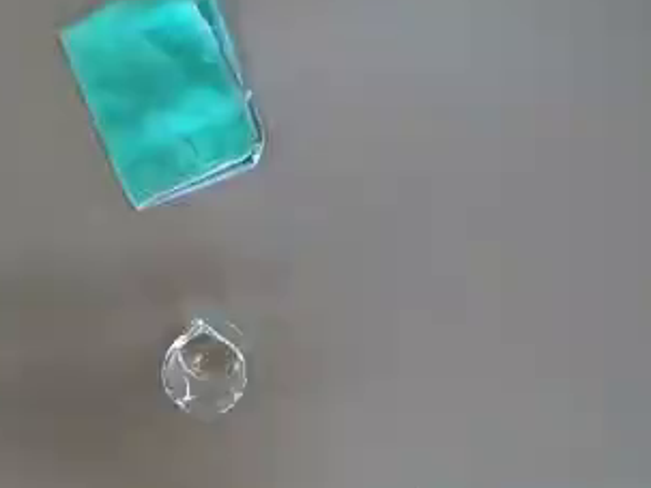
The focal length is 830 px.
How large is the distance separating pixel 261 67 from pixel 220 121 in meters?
0.05

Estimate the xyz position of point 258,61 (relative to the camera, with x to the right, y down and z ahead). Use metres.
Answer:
(-0.050, -0.137, 0.619)

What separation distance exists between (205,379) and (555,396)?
27.2cm

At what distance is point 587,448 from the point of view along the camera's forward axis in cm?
68.1

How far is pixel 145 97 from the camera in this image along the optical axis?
0.60m

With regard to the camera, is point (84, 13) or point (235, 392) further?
point (235, 392)

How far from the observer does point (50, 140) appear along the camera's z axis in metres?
0.61

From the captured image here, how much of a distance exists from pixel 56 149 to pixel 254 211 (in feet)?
0.52

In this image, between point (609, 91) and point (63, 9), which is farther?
point (609, 91)

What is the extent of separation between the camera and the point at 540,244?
25.78 inches

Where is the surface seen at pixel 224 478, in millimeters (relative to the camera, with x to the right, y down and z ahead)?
(-81, 186, 663)

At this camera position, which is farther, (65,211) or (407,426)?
(407,426)

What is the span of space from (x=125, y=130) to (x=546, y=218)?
325mm

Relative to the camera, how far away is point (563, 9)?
63.1 centimetres

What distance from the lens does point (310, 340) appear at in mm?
652

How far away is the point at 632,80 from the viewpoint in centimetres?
64.2

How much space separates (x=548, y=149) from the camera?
2.116 ft

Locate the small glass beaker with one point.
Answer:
[203,370]
